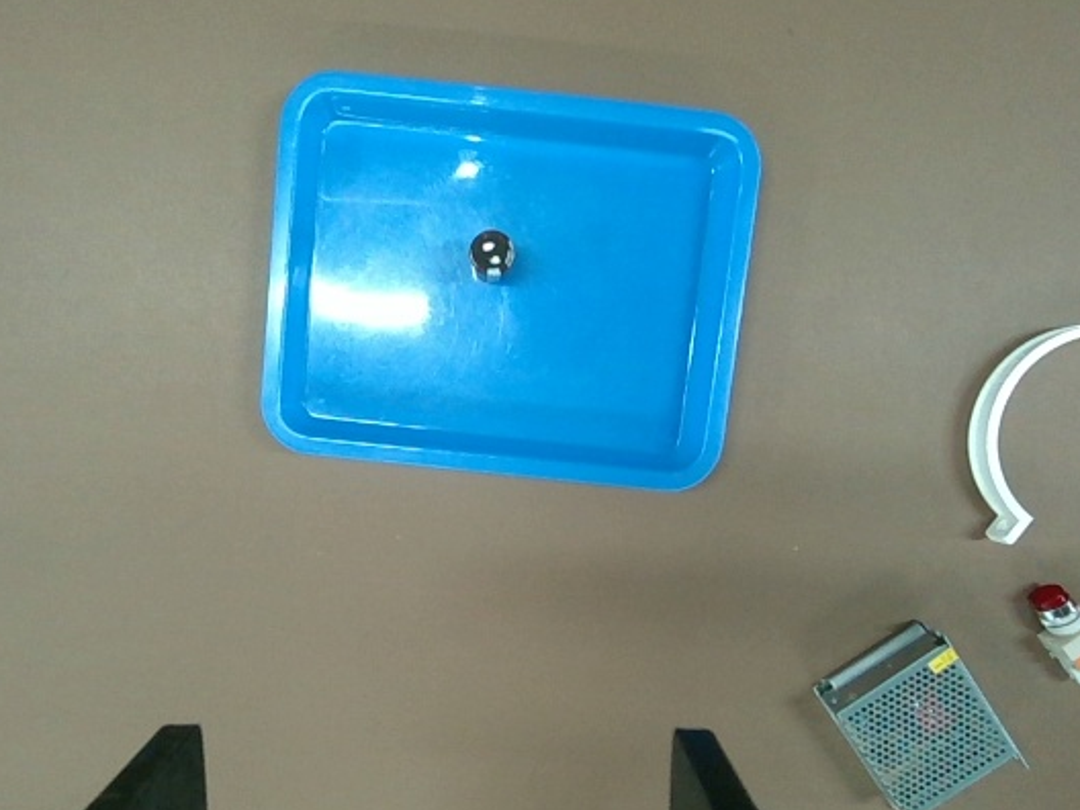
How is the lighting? Fairly even, with some bright glare
Estimate the camera's range to the tray at pixel x=379, y=358. Give it in millimeters. Roughly is fine. Don't use digits. five hundred ninety millimetres
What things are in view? Blue tray, small black and silver object, curved white piece, perforated metal box, red-topped part, dark gripper fingers
Can I get the width of the tray at pixel x=379, y=358 in millimeters? Roughly is fine. Don't use digits. three hundred thirty-six millimetres
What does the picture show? A blue tray holding a small black and silver object sits on a brownish surface, with a curved white piece, a perforated metal box and a red-topped part to the right.
